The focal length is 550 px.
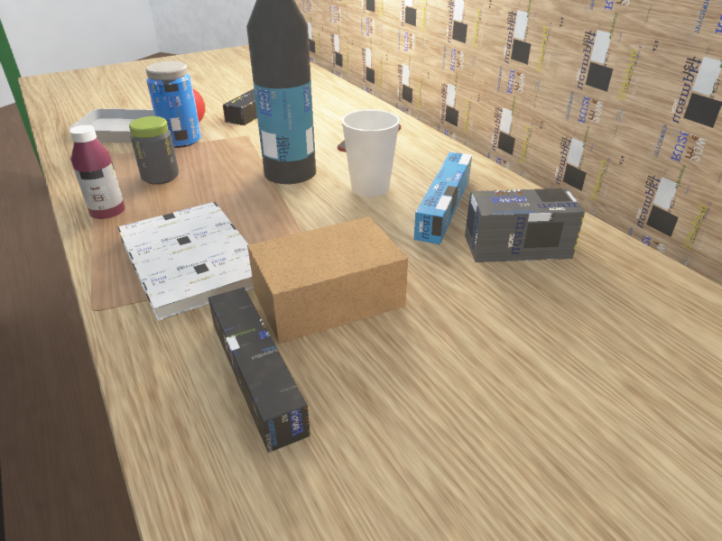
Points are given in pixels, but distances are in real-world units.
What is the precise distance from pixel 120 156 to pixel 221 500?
0.738 meters

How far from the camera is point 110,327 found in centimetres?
62.0

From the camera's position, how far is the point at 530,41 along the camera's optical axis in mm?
868

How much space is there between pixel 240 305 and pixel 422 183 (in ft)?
1.409

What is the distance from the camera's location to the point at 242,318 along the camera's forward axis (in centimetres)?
56.5

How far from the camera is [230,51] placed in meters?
1.558

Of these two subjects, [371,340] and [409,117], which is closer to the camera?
[371,340]

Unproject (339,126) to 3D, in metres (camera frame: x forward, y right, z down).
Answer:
(1.100, -0.042, -0.287)

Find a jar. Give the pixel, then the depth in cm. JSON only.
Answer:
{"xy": [174, 101], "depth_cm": 96.4}

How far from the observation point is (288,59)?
78.5 centimetres

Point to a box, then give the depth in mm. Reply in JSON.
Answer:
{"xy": [442, 198], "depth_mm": 765}

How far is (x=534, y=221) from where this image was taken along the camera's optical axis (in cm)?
68.6

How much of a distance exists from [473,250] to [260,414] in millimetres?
377

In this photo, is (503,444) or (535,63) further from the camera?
(535,63)

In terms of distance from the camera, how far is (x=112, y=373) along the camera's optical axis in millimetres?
563

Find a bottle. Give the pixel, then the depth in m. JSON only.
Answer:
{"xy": [96, 174], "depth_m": 0.772}

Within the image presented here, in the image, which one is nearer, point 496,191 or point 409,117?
point 496,191

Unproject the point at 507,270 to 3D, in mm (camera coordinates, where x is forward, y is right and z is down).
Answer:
(703, 187, 1)

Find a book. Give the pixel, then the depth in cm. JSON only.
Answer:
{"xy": [187, 258], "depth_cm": 69.5}

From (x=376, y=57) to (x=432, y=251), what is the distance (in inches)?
27.54

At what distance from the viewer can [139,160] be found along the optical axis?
2.867ft
